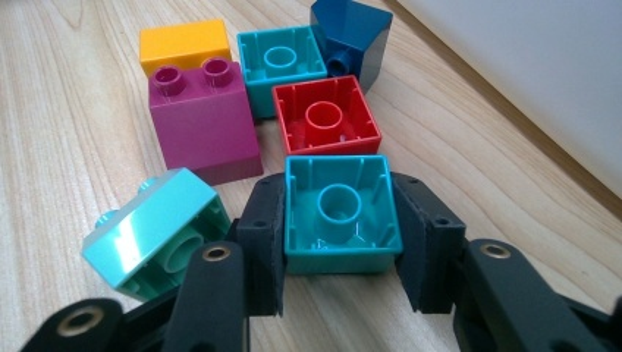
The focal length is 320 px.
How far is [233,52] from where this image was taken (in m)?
0.162

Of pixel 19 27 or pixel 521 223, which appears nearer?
pixel 521 223

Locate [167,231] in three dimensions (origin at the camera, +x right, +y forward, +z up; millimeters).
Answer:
(-35, 77, -13)

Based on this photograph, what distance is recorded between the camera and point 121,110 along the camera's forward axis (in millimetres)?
139

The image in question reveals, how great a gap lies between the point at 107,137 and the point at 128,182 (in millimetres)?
26

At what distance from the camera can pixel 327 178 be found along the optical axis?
9.1 centimetres

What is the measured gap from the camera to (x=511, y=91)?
0.426 ft

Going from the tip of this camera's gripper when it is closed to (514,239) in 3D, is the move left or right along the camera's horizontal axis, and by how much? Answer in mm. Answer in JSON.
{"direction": "right", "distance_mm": 62}

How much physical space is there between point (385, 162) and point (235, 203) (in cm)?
5.8

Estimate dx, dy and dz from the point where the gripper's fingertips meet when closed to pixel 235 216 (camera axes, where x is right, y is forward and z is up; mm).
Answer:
(-35, 1, -8)

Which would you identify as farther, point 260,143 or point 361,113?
point 260,143

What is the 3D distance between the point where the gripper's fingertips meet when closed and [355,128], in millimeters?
26

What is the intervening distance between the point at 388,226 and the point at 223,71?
76mm

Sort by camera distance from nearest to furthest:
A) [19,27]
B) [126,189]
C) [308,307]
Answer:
[308,307]
[126,189]
[19,27]

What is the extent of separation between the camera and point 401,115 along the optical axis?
5.53 inches

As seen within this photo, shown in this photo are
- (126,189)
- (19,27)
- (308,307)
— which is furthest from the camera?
(19,27)

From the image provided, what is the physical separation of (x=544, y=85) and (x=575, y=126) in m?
0.018

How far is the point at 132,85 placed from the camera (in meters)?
0.148

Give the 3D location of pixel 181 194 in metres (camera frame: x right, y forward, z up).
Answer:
(-0.034, 0.083, -0.005)

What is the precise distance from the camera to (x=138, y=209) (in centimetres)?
8.0

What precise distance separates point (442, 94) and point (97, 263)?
146mm

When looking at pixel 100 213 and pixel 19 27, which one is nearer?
pixel 100 213

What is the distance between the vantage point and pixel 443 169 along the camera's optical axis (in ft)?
0.412

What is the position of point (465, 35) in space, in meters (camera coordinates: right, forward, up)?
(0.068, 0.139, 0.061)

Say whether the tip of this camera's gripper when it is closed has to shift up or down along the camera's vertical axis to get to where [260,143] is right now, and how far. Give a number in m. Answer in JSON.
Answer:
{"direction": "up", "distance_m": 0.020}

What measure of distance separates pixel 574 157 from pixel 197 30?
0.493ft

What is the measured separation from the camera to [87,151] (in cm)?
12.7
